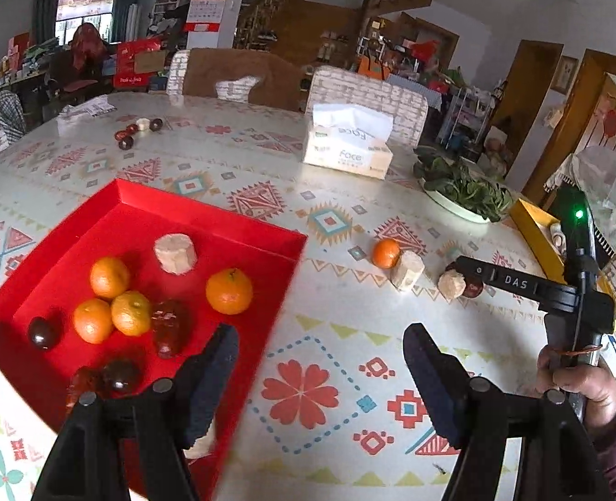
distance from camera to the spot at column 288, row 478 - 135 millimeters
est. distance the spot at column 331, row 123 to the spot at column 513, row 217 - 441 millimeters
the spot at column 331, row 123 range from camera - 423 millimeters
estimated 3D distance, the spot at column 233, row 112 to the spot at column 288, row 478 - 669 millimeters
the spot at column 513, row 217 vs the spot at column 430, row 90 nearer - The spot at column 513, row 217
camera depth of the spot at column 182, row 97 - 643 millimeters
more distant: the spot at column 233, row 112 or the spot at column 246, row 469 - The spot at column 233, row 112
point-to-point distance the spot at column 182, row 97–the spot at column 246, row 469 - 816 millimeters
